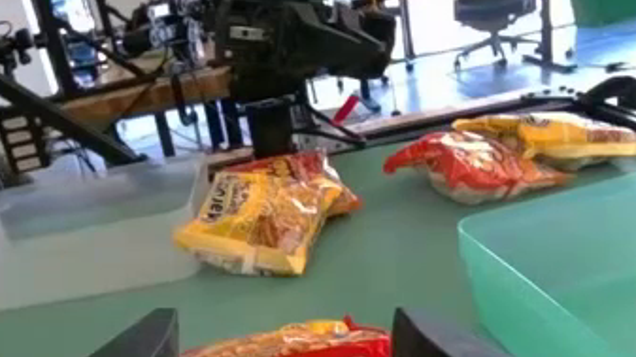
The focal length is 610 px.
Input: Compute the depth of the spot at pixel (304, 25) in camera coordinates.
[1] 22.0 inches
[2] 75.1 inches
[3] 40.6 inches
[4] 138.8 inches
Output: 1
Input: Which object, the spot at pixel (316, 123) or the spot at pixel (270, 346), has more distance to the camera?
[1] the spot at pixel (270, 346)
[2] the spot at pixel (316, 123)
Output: 2
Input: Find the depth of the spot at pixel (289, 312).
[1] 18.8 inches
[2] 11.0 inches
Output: 1
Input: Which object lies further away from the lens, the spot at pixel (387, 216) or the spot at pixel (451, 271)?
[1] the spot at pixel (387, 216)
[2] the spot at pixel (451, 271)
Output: 1
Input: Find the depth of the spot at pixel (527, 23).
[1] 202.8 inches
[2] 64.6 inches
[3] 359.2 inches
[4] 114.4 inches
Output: 1
